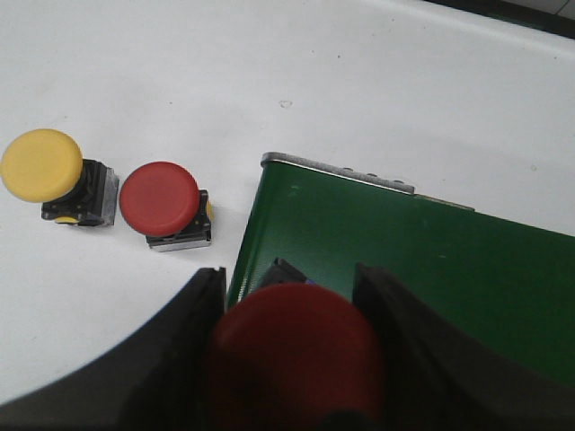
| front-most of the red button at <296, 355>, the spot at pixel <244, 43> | the red button at <296, 355> |
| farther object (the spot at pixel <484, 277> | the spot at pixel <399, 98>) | the spot at pixel <399, 98> |
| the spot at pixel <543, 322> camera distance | 216 mm |
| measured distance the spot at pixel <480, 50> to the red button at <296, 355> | 319 mm |
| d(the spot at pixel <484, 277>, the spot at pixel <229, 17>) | 254 mm |
